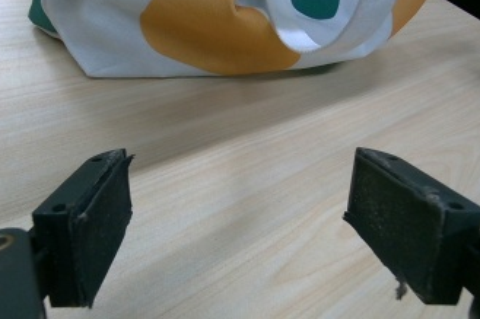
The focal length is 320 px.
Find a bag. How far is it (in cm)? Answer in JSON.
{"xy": [143, 22], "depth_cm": 18.2}
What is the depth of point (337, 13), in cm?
23.4
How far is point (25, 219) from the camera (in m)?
0.139
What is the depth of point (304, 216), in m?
0.176
